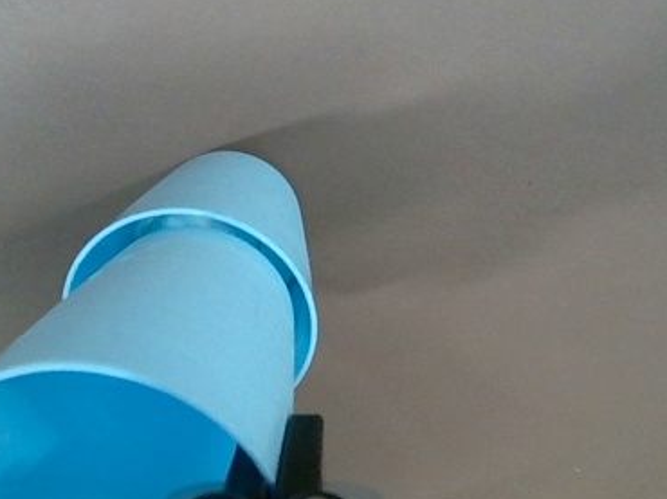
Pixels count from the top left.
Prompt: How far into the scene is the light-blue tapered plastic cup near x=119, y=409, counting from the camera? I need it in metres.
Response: 0.206 metres

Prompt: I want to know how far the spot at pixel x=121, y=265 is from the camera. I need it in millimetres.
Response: 176 millimetres

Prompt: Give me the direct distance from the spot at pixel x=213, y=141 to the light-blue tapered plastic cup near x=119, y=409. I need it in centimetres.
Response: 11.0 centimetres

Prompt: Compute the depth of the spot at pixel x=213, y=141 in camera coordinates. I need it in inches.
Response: 10.6 inches

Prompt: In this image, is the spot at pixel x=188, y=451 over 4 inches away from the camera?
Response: Yes

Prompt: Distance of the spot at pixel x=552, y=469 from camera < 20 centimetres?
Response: No

